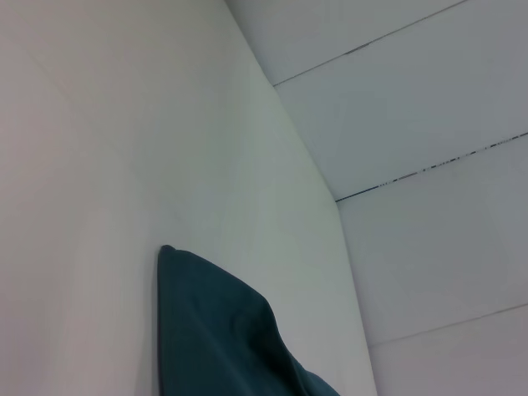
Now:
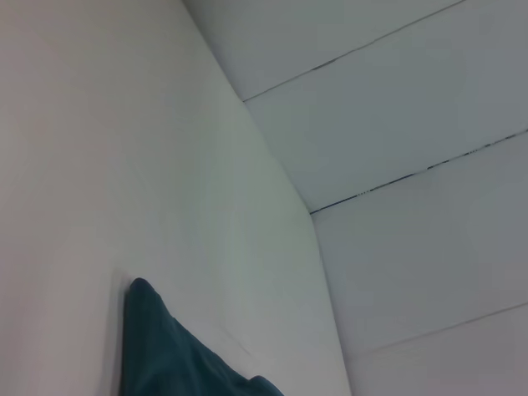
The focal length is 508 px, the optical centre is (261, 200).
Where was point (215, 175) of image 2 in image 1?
[247, 156]
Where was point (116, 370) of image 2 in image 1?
[160, 334]
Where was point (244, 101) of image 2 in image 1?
[274, 86]
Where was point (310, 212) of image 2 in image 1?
[335, 200]
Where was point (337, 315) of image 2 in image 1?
[361, 302]
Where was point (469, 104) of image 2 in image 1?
[502, 92]
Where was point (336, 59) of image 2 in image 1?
[368, 45]
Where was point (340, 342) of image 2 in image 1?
[363, 329]
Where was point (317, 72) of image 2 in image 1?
[349, 57]
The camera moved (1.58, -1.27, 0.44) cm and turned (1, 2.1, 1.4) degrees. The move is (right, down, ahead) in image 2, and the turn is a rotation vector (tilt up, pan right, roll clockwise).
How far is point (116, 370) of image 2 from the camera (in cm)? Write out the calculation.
Same point in image 1: (160, 334)
Lens distortion: small
With the camera's turn undone = (160, 334) rotated by (-1, -2.1, -1.4) degrees = (143, 347)
Shift in x = 143 − 116 = 27 px
Pixels from centre = 143 − 261 = -118 px
Depth = (focal length × move right − pixels from centre × move ahead) ÷ shift = (508 × 1.58 − (-118) × 0.44) ÷ 27 = (802.64 − (-51.92)) ÷ 27 = 854.56 ÷ 27 = 31.7 cm
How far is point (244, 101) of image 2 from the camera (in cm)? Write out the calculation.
Same point in image 1: (274, 86)
Lens distortion: small
With the camera's turn undone = (274, 86) rotated by (-1, -2.1, -1.4) degrees = (253, 95)
Shift in x = 253 − 244 = 9 px, too small to triangulate
Depth by eye ≈ 98.7 cm
